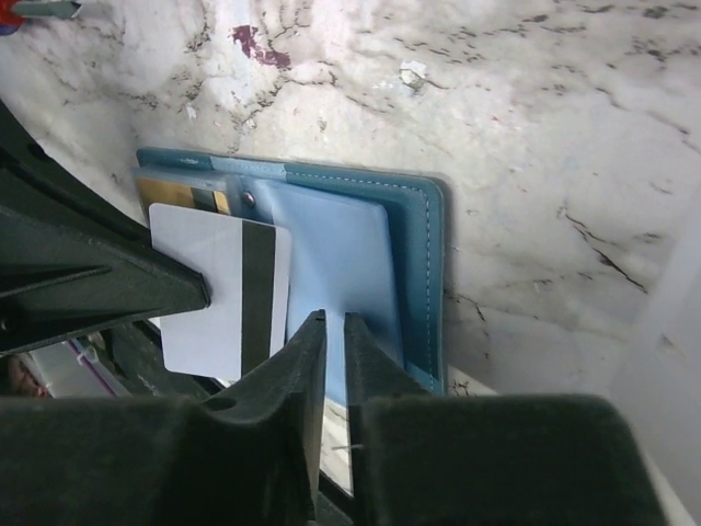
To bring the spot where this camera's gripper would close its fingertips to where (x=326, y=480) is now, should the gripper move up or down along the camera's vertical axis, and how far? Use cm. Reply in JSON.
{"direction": "down", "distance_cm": 10.6}

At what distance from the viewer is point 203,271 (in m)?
0.170

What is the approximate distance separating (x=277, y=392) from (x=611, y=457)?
67 millimetres

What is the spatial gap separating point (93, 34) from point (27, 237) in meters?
0.100

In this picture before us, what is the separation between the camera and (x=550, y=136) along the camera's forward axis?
9.3 cm

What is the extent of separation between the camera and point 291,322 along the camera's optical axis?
0.179 metres

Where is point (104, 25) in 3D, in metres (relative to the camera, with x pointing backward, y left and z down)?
(-0.179, 0.105, -0.101)

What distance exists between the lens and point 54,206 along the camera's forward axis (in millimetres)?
149

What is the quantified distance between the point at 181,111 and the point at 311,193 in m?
0.076

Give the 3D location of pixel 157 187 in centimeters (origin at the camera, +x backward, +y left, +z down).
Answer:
(-17.4, 8.0, -3.2)

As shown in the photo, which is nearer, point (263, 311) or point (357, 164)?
point (357, 164)

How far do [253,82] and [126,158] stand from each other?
0.378 ft

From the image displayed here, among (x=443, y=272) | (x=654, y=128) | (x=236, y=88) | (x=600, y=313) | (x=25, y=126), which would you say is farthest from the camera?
(x=25, y=126)

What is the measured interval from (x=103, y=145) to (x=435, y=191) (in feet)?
0.651

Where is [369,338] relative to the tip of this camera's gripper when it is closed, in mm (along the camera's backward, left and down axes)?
(33, -10, 0)

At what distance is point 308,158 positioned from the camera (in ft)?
0.462

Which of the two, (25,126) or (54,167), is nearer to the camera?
(54,167)

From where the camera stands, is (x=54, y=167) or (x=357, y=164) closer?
(x=357, y=164)

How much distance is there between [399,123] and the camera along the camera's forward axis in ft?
0.377

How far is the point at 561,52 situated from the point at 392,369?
0.074 metres

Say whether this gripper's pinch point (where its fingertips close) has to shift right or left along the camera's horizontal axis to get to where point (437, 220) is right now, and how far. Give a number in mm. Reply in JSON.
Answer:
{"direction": "right", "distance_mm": 29}

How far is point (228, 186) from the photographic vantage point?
15.4cm

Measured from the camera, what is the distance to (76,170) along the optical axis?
0.879 feet

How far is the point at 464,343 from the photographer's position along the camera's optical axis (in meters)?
0.135

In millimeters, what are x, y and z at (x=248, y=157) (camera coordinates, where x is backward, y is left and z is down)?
(-159, 39, -40)

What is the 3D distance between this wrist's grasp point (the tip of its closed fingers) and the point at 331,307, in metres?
0.009

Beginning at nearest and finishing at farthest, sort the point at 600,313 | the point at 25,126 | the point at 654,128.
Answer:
the point at 654,128, the point at 600,313, the point at 25,126
